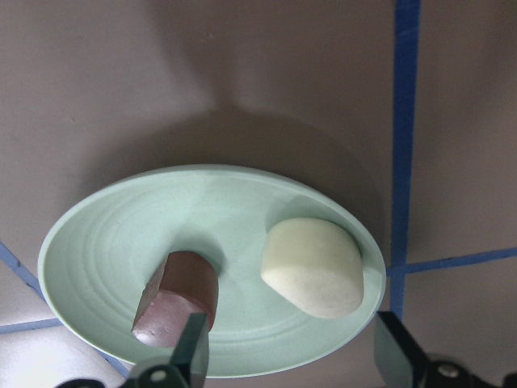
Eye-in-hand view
[request] Check whether the plate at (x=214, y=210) sits less than 6 inches away from the jaw tips.
1. No
2. Yes
[reply] 2.
